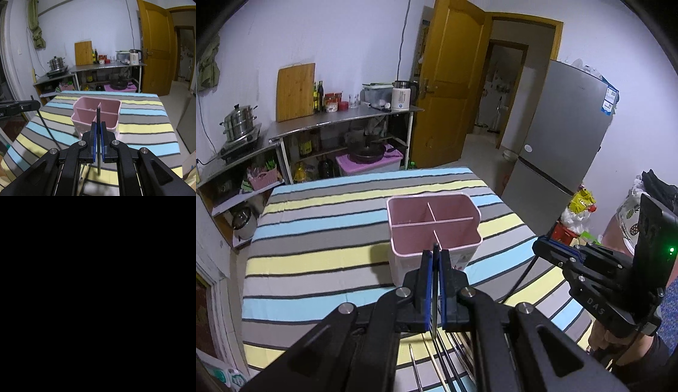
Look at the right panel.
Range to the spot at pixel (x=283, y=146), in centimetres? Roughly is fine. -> 80 cm
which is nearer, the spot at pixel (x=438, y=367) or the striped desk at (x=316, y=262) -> The spot at pixel (x=438, y=367)
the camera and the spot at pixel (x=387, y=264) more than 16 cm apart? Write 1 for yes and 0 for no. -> 1
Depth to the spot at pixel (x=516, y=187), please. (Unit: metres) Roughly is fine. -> 1.27 m
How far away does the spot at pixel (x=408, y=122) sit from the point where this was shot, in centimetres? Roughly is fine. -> 142 cm
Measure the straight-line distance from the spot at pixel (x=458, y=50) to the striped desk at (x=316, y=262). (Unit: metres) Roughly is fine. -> 1.87 m
